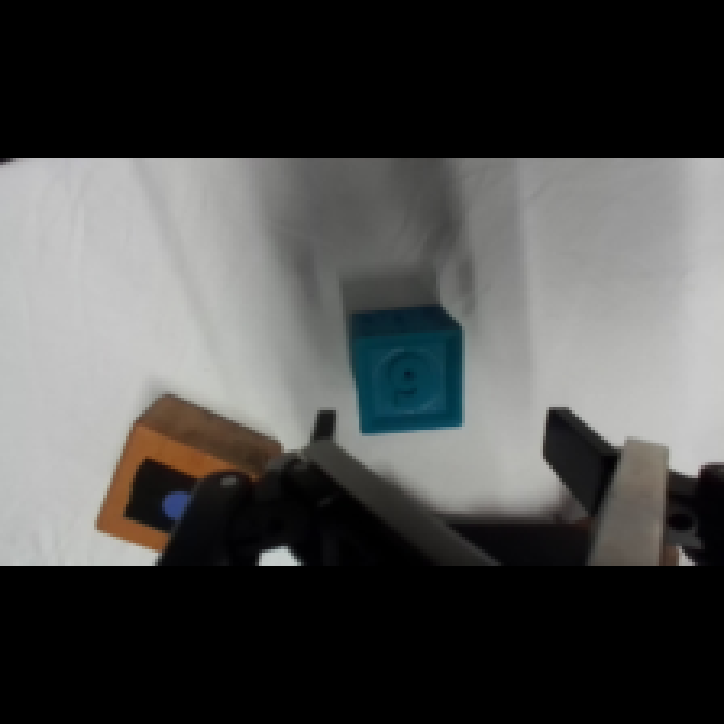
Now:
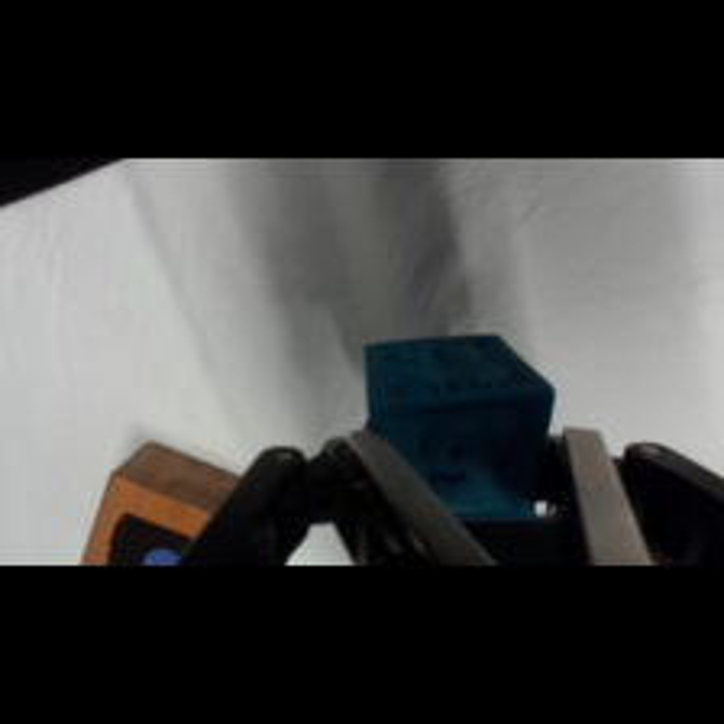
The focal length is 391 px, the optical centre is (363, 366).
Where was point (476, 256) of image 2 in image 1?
[484, 234]
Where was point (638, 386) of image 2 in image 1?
[621, 363]
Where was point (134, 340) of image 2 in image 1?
[153, 297]
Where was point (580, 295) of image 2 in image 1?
[577, 276]
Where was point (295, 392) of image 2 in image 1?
[305, 354]
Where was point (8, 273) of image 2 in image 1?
[30, 224]
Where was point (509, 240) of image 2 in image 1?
[516, 220]
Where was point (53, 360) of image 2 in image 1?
[74, 312]
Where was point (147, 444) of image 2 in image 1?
[163, 396]
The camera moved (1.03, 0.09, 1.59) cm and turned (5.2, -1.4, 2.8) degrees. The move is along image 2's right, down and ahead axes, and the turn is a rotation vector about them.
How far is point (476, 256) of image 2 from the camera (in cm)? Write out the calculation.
Same point in image 1: (484, 234)
Lens distortion: small
With the camera's turn undone = (484, 234) rotated by (-5.2, 1.4, -2.8) degrees = (486, 266)
Parallax in x = 486 - 476 = 10 px
Pixels from centre = 486 - 363 = 123 px
Depth = (focal length * move right - pixels from centre * move ahead) / parallax = (391 * 1.03 - 123 * 1.59) / 10 = (402.73 - 195.57) / 10 = 207.16 / 10 = 20.7 cm
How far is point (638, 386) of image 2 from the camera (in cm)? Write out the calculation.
Same point in image 1: (621, 363)
Lens distortion: small
With the camera's turn undone = (621, 363) rotated by (-5.2, 1.4, -2.8) degrees = (636, 386)
Parallax in x = 636 - 638 = -2 px, too small to triangulate
Depth ≈ 23.4 cm
